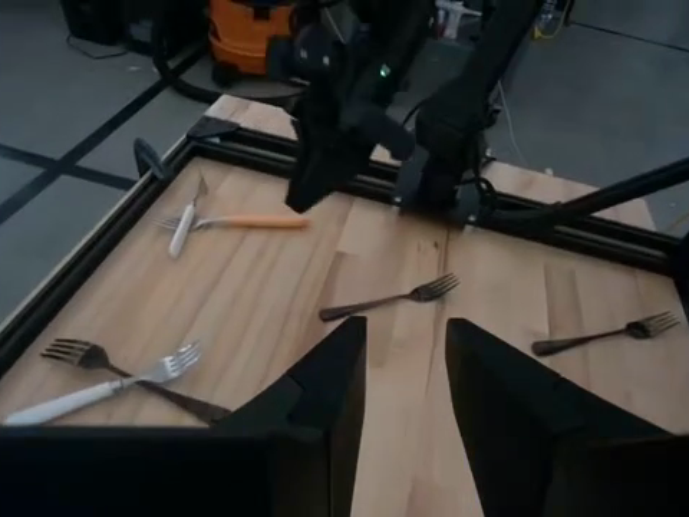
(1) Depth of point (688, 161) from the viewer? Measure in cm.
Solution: Around 53.1 cm.
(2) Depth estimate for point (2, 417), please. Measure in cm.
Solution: The camera is 41.7 cm from point (2, 417).
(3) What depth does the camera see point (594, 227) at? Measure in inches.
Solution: The camera is 26.5 in from point (594, 227).
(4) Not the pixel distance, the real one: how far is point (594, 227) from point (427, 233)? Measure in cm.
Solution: About 26.1 cm.
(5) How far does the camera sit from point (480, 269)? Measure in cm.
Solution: Roughly 61.1 cm from the viewpoint.
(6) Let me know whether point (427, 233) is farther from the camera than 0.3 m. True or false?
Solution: True
